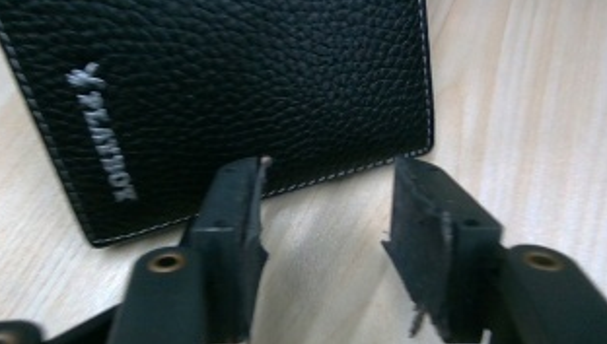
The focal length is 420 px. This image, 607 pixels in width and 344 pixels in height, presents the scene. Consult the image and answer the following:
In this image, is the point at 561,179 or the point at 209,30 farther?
the point at 561,179

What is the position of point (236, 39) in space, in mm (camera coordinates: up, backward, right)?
(32, -102, -16)

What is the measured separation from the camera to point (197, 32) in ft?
0.323

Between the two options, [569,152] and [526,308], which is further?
[569,152]

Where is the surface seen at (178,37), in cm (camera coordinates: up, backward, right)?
(3.2, -9.8, -2.9)

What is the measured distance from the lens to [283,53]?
0.106 m

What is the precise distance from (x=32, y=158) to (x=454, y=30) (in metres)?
0.145

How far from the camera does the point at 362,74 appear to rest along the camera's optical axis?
11.3 centimetres

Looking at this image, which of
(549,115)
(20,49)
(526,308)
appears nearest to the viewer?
(526,308)

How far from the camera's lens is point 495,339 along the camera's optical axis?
7.0 centimetres

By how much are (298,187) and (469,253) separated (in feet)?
0.197

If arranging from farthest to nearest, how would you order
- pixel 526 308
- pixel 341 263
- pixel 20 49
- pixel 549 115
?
1. pixel 549 115
2. pixel 341 263
3. pixel 20 49
4. pixel 526 308

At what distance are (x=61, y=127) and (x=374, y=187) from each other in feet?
0.274

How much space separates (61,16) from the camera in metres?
0.089

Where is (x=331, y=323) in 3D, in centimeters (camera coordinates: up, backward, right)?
(-3.9, -10.9, 0.7)

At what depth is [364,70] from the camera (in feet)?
0.371

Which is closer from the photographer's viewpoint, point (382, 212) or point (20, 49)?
point (20, 49)

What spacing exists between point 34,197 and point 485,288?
118 millimetres

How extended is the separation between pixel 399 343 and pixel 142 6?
101mm

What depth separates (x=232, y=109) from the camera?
0.350ft

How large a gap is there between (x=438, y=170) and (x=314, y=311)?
0.160 ft

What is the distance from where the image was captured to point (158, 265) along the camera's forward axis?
2.61 inches

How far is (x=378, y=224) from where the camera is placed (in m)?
0.120
